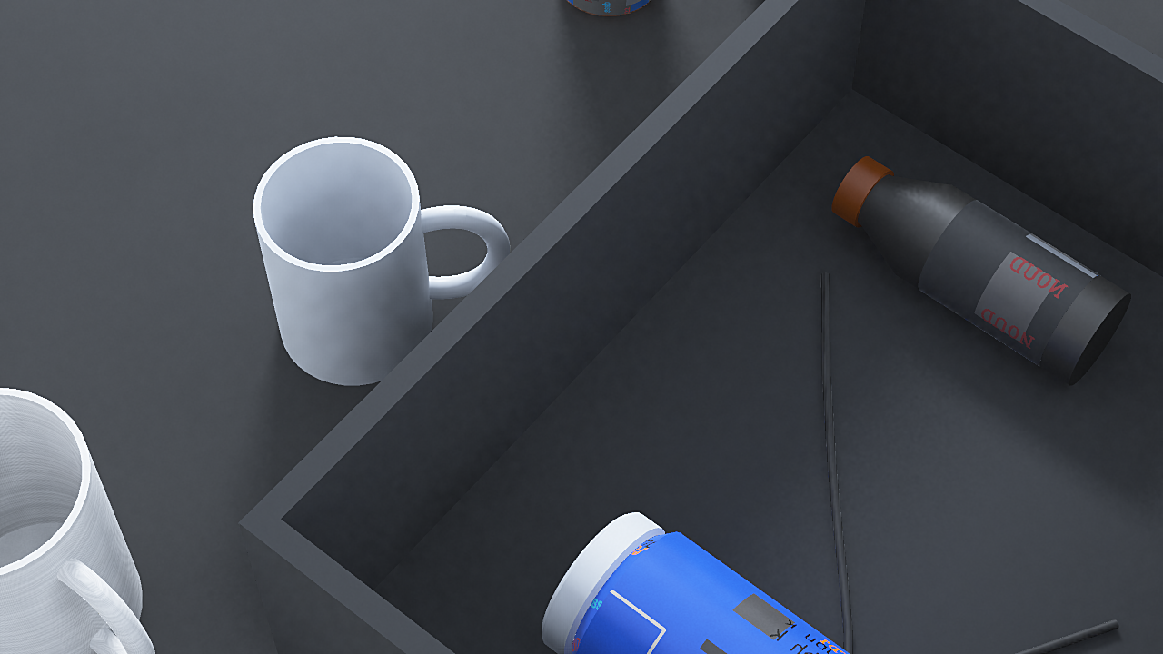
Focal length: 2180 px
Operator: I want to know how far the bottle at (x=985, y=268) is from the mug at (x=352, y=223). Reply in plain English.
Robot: Straight-line distance, the bottle at (x=985, y=268) to the mug at (x=352, y=223): 28.1 cm.
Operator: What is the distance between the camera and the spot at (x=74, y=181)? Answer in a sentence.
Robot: The distance from the camera to the spot at (x=74, y=181) is 103.0 cm.
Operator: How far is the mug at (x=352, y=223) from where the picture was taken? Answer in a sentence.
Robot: In camera coordinates, the mug at (x=352, y=223) has a depth of 97.8 cm.
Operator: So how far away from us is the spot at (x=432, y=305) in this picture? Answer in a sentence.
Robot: The distance from the camera to the spot at (x=432, y=305) is 99.1 cm.
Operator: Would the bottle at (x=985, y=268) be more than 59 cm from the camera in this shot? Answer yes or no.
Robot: Yes
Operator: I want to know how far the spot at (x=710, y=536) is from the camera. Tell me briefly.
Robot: The camera depth at the spot at (x=710, y=536) is 92.2 cm.
